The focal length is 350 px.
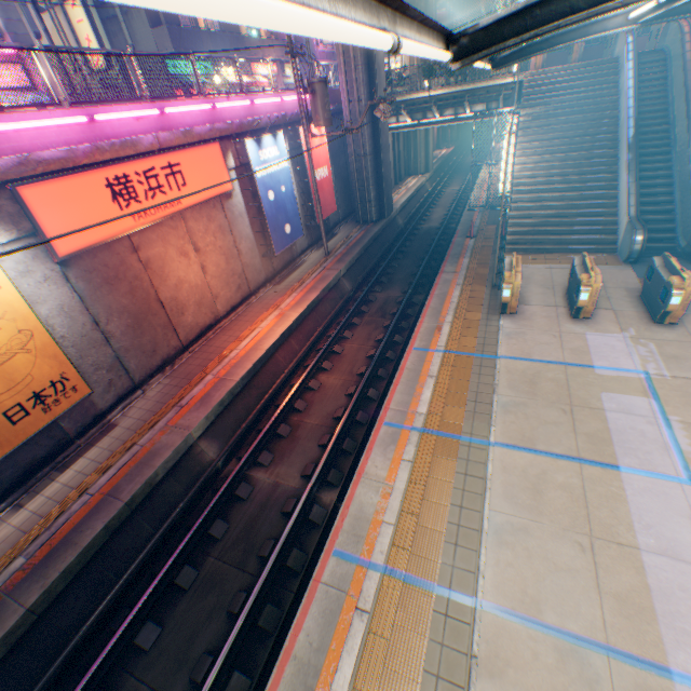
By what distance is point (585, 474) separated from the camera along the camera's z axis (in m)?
6.38

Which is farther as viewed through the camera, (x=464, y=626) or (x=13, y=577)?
(x=13, y=577)

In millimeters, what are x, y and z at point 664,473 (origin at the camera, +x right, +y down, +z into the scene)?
(5714, 2291, 6188)

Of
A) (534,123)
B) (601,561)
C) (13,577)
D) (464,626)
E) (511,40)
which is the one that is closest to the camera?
(511,40)

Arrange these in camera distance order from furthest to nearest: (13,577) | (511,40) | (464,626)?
(13,577) > (464,626) > (511,40)

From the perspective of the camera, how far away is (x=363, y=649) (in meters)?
4.80

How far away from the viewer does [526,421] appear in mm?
7539

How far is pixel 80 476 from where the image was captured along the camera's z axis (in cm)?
809

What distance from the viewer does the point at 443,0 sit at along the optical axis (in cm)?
4972

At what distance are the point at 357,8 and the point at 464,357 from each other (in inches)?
346

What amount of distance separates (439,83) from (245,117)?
494 inches

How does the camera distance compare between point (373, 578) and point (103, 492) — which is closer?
point (373, 578)

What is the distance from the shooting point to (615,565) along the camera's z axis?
5168 millimetres

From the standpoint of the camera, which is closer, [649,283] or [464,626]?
[464,626]

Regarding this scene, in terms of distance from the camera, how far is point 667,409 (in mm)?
7273

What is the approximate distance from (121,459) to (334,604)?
20.3 ft

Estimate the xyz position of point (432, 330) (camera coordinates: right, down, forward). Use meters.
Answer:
(2.76, -0.46, 10.97)

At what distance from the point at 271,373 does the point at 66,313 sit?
5635 mm

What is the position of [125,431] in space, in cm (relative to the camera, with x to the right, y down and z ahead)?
(-581, 227, 914)

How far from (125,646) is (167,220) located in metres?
10.4

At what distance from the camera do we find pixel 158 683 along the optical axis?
5.78 metres

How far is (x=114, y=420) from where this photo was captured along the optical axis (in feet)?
31.4

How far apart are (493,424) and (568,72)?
19.2 m
